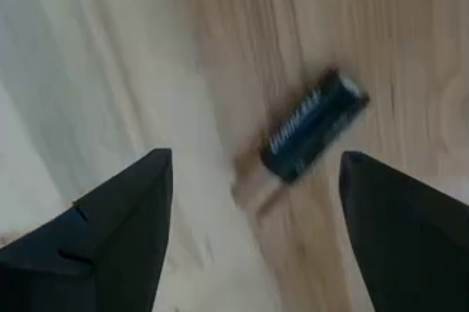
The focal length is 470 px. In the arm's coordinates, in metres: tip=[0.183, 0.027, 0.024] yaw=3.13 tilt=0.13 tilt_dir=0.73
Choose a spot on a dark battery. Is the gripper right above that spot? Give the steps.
Dark battery: pixel (309, 125)
Where the gripper would land: (263, 119)
Offset right in the picture ≈ 0.013 m
Offset up in the picture ≈ 0.001 m
Picture right, in the arm's axes = (cos(yaw), sin(yaw)) = (cos(3.13), sin(3.13)) = (-1.000, 0.012)
Picture up, in the arm's axes = (-sin(yaw), cos(yaw)) = (-0.012, -1.000)
Move = offset right × picture right + offset up × picture up = 0.013 × (-1.000, 0.012) + 0.001 × (-0.012, -1.000) = (-0.013, -0.001) m
Goal = tip + move = (0.183, 0.027) + (-0.013, -0.001) = (0.170, 0.026) m
Distance to move = √((-0.013)² + (-0.001)²) = 0.013 m
Lined up (within 0.02 m)? 0.013 < 0.02, so yes
